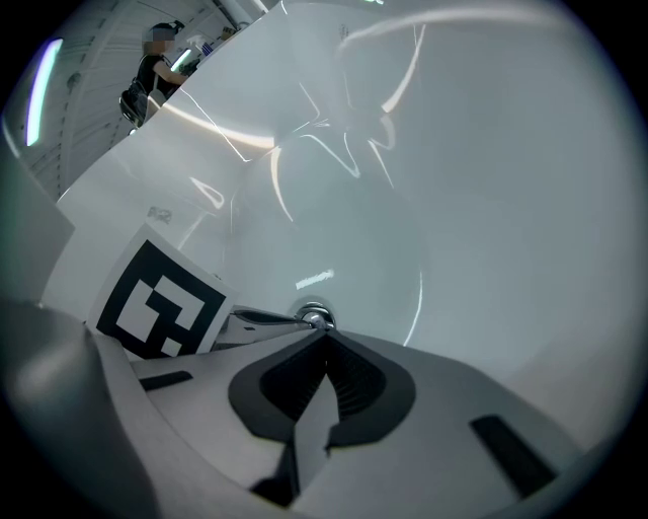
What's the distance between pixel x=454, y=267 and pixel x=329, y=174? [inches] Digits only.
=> 9.8
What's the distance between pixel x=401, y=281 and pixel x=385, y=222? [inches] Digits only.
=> 3.0
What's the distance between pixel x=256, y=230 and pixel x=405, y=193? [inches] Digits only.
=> 11.3
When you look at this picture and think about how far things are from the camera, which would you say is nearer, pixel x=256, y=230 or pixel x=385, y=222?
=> pixel x=385, y=222
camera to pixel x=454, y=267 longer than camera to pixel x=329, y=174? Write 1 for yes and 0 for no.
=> 0
